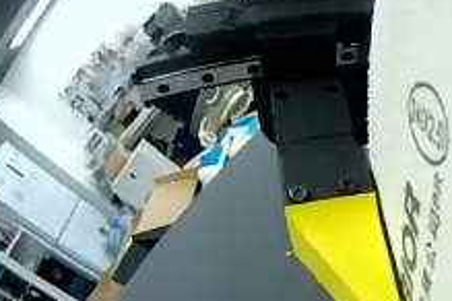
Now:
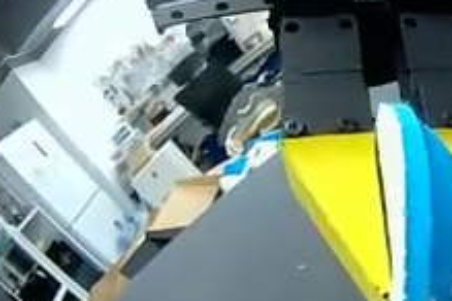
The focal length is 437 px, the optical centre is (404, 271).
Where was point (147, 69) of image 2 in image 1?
[111, 72]
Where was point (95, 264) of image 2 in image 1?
[88, 274]
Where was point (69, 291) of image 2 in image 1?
out of view
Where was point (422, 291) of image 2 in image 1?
moved
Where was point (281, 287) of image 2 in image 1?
[274, 280]
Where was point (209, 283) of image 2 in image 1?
[202, 283]
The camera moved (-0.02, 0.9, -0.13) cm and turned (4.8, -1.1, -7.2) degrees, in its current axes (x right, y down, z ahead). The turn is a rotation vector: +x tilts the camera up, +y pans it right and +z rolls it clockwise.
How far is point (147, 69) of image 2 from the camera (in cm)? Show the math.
Same point in image 1: (111, 72)
Lens distortion: too large to triangulate
Depth ≈ 373.0 cm
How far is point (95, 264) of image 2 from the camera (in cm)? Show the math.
Same point in image 1: (88, 274)
Lens distortion: too large to triangulate
Depth ≈ 317.0 cm
